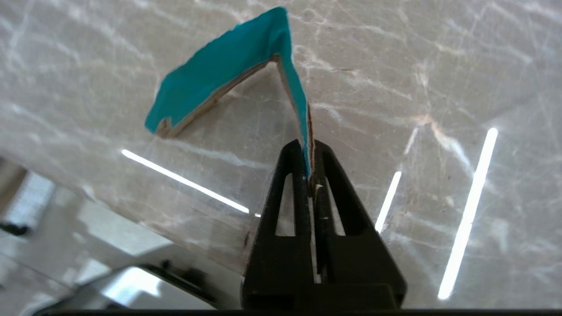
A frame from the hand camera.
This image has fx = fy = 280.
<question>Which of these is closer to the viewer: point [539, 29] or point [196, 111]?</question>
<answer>point [196, 111]</answer>
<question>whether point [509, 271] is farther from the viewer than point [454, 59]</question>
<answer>no</answer>
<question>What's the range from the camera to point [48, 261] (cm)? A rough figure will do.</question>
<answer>91 centimeters</answer>
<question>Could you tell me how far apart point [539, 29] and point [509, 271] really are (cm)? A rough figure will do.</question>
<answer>14 centimeters</answer>
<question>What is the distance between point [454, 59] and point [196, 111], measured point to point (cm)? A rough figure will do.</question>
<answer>14 centimeters</answer>
